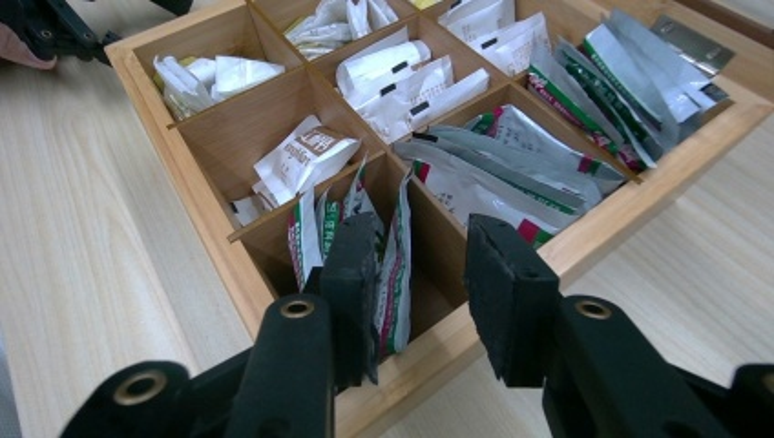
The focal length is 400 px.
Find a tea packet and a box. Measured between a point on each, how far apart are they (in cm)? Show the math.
Tea packet: at (314, 150), depth ≈ 18.7 cm
Box: at (210, 146), depth ≈ 19.5 cm
Gap in the image plane ≈ 5.3 cm
Depth gap = 19.5 − 18.7 = 0.8 cm
Straight-line distance = √(gap in the image plane² + depth gap²) = √(5.3² + 0.8²) = 5.4 cm
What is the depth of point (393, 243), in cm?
15.2
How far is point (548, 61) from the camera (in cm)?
17.3
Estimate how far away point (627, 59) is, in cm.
17.0
